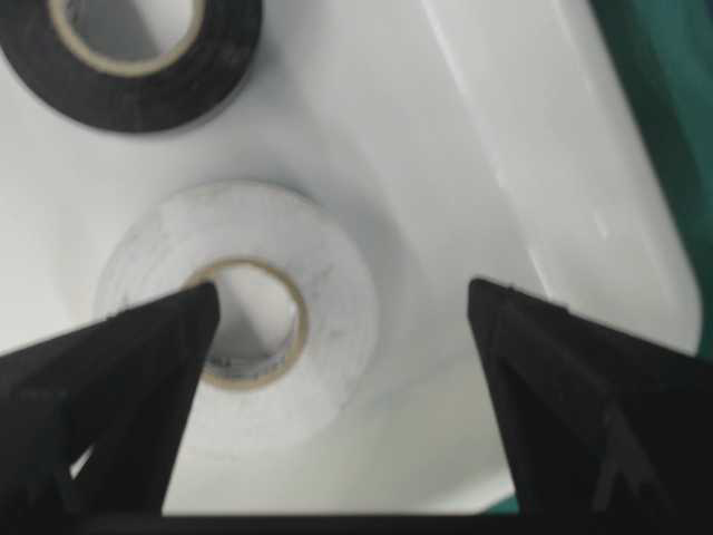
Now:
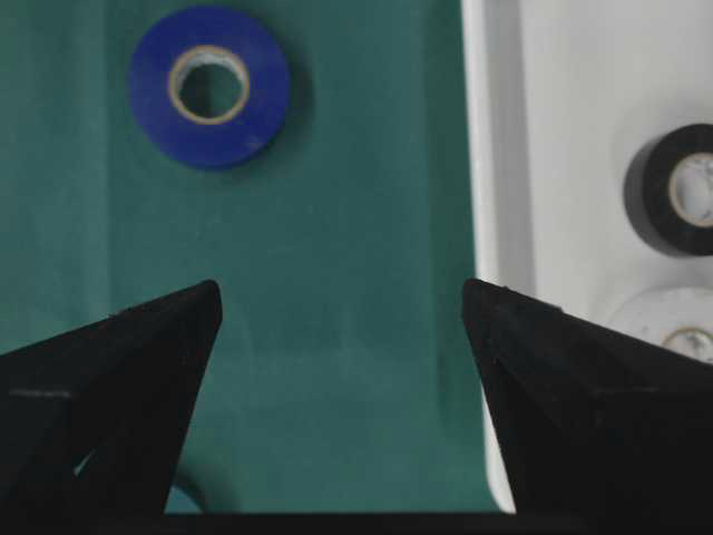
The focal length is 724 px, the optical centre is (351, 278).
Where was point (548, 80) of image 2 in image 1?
out of view
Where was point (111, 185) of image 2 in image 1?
out of view
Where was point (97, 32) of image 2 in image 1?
out of view
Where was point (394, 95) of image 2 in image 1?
out of view
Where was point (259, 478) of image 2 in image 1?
out of view
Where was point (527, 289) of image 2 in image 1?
out of view
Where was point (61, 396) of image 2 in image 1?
on the gripper
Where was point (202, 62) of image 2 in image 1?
out of view
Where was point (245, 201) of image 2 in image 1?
out of view
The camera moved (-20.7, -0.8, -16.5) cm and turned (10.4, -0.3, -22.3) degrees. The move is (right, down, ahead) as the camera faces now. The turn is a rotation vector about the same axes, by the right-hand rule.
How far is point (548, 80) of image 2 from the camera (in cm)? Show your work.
In image 1: out of view, so can't triangulate
Estimated depth ≈ 37.2 cm
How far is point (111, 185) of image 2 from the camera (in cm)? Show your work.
In image 1: out of view, so can't triangulate
Estimated depth ≈ 34.7 cm
